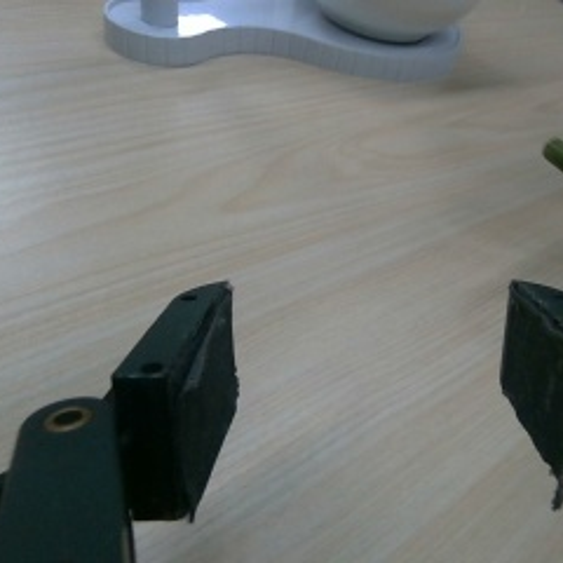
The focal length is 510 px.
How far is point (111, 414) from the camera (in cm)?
6.6
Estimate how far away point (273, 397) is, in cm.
15.1
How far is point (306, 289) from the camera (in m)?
0.18
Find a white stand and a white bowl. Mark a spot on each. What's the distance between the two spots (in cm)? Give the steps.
White stand: at (280, 29), depth ≈ 30.0 cm
White bowl: at (395, 24), depth ≈ 30.3 cm
Difference across the image ≈ 6.9 cm
Depth difference = 30.3 - 30.0 = 0.3 cm
Distance = sqrt(difference across the image^2 + depth difference^2) = sqrt(6.9^2 + 0.3^2) = 6.9 cm
